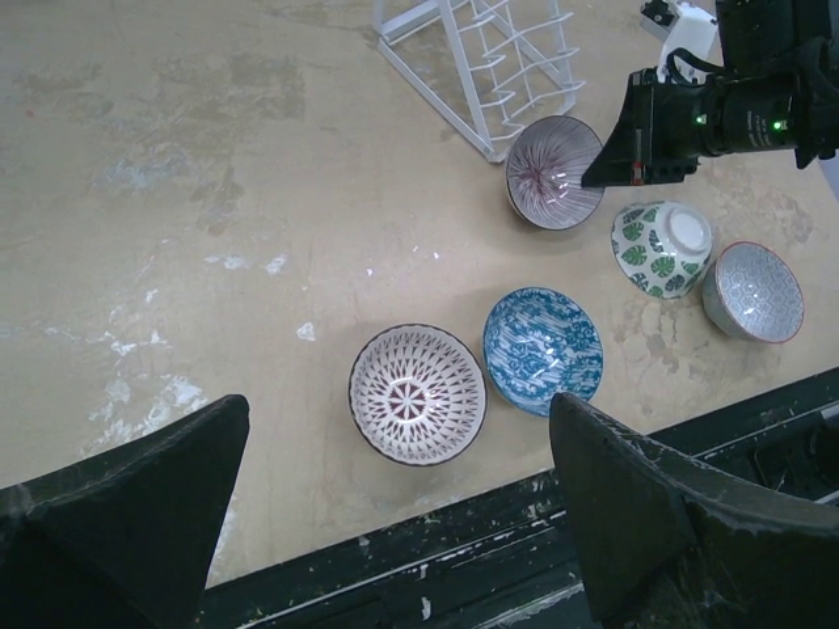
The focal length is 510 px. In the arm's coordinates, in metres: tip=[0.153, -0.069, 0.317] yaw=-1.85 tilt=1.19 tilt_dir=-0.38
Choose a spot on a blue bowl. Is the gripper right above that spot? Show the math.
Blue bowl: at (543, 350)
Where the gripper would land: (315, 466)
Offset right in the image ≈ 0.211 m
Offset up in the image ≈ 0.114 m
Image right, in the arm's axes = (cos(yaw), sin(yaw)) = (cos(-1.85), sin(-1.85)) = (-0.276, -0.961)
Image up, in the arm's axes = (-sin(yaw), cos(yaw)) = (0.961, -0.276)
Move = offset right × image right + offset up × image up = 0.211 × (-0.276, -0.961) + 0.114 × (0.961, -0.276) = (0.051, -0.234) m
New position = tip + move = (0.153, -0.069) + (0.051, -0.234) = (0.204, -0.303) m
Distance to move = √(0.051² + (-0.234)²) = 0.239 m
Lined up (within 0.02 m)? 0.239 ≥ 0.02, so no
